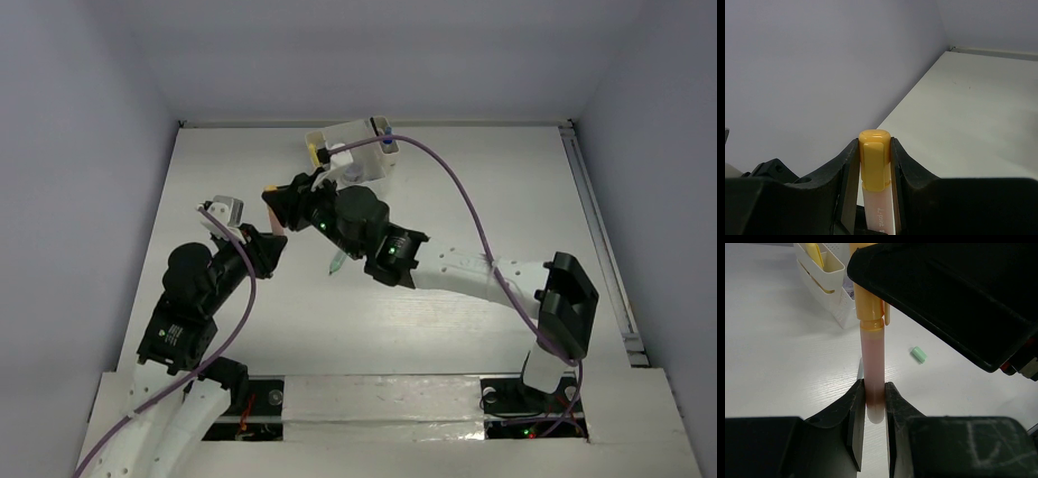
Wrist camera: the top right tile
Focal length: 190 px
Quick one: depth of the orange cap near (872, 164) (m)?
Roughly 0.140 meters from the viewpoint.
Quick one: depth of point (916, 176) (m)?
Roughly 0.078 meters from the viewpoint.
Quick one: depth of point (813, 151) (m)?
Roughly 0.561 meters from the viewpoint.
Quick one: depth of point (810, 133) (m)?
Roughly 0.536 meters from the viewpoint.
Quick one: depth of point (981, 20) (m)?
Roughly 0.592 meters from the viewpoint.
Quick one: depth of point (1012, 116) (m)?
Roughly 0.447 meters from the viewpoint.
